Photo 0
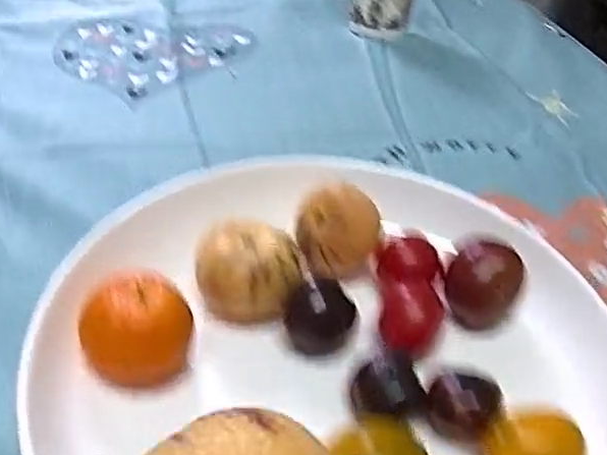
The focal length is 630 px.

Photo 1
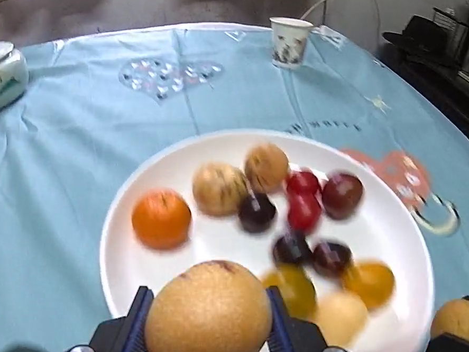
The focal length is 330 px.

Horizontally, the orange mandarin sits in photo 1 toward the left.
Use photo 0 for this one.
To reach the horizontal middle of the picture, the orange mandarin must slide right.
